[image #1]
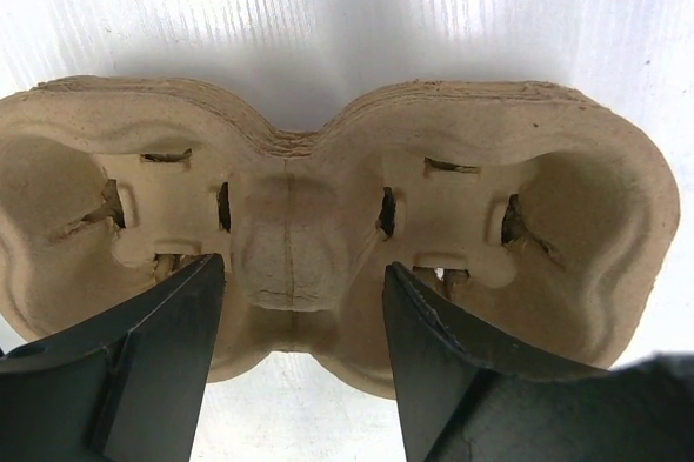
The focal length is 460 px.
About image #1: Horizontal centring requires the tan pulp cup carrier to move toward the left.
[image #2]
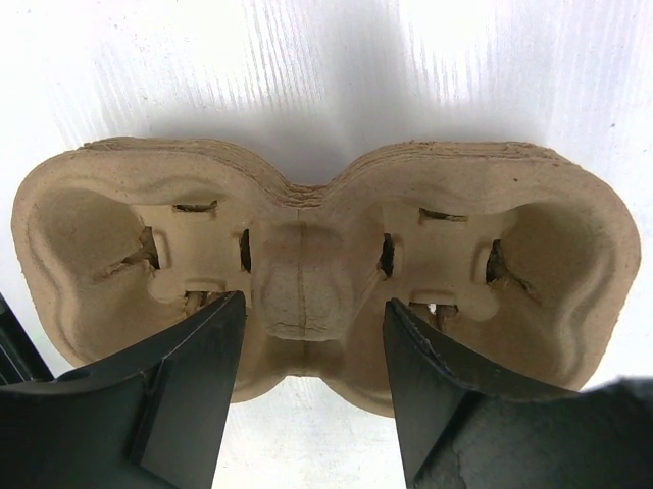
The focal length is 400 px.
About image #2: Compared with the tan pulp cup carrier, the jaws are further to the left in the image.
